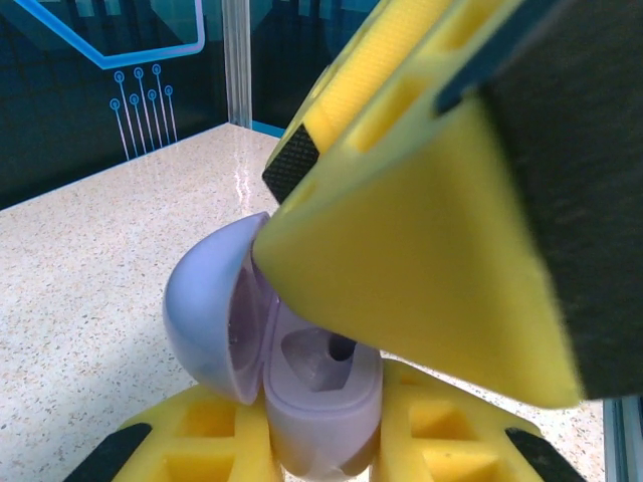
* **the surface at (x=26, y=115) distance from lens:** 20.6 inches
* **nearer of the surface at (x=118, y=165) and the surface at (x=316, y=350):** The surface at (x=316, y=350)
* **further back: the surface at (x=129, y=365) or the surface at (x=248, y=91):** The surface at (x=248, y=91)
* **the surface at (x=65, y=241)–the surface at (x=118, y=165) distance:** 9.7 inches
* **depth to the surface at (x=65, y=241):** 18.4 inches
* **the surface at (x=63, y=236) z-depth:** 18.7 inches
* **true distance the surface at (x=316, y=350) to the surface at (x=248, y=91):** 33.3 inches
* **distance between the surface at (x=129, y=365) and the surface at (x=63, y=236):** 9.2 inches
